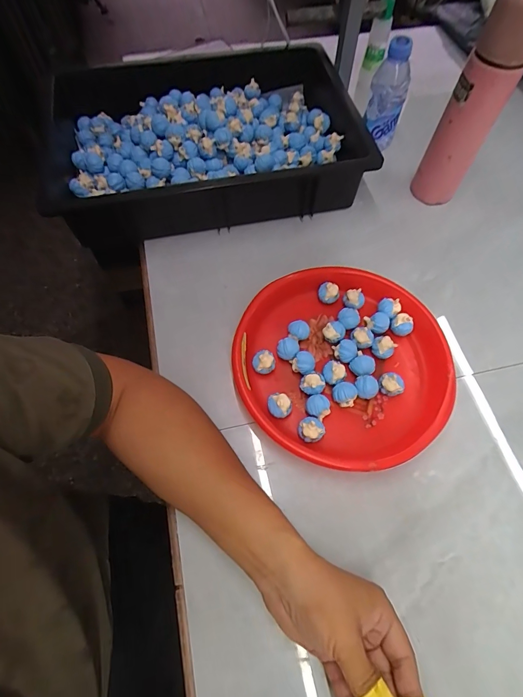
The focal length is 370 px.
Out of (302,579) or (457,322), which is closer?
(302,579)

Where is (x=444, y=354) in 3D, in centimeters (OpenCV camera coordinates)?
(21.4, 0.8, 42.7)

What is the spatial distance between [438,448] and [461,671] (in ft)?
0.647

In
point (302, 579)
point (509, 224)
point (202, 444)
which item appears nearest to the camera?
point (302, 579)

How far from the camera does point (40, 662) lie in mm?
284

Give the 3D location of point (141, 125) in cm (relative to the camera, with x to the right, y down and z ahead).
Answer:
(-17.9, -33.3, 54.4)

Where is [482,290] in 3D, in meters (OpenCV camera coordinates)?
(0.305, -0.081, 0.504)

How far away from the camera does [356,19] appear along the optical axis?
0.560 meters

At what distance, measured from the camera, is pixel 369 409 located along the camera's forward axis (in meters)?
0.430

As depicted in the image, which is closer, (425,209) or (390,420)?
(390,420)

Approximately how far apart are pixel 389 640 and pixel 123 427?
11.50 inches

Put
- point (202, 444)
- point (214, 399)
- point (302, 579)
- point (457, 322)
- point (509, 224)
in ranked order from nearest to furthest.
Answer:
1. point (302, 579)
2. point (202, 444)
3. point (214, 399)
4. point (457, 322)
5. point (509, 224)

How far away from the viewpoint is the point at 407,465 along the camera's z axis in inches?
16.01

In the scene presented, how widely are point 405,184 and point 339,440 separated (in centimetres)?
43.9

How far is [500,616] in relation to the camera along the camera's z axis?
1.144 feet

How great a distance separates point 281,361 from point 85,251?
3.974 feet

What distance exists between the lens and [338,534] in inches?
14.73

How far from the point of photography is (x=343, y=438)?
417 millimetres

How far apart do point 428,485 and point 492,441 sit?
0.093 m

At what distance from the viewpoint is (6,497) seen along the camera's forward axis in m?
0.274

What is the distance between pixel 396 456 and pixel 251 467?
156mm

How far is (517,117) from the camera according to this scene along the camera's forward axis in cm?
66.2
